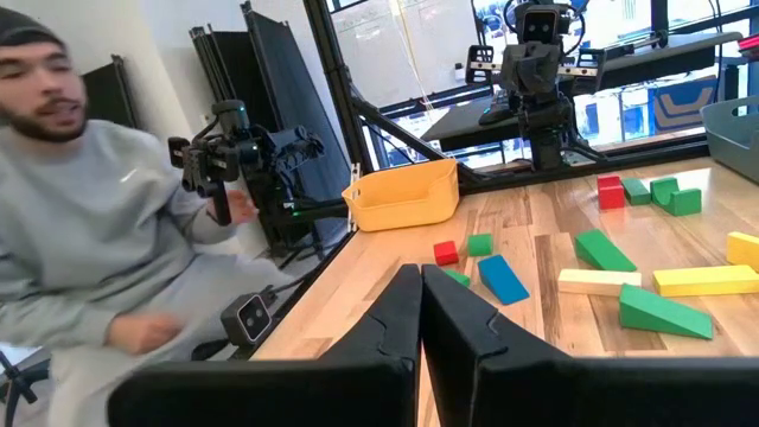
### Relative to where the hand is now, is the green block near (649, 312) left or right?
Right

### Relative to where the hand is now, is the narrow yellow wooden bar block near (739, 242) left or right?
Right

### What advance is still needed to bring the fingertips level with the narrow yellow wooden bar block near (739, 242) (mm)?
229 mm

### Before grasping, in my camera's picture, do I need to go up or down to point straight at the green block near (649, 312)?
Down

### If the gripper moves 130 mm in the direction it points, is it still short of the green block near (649, 312), or not?
Yes

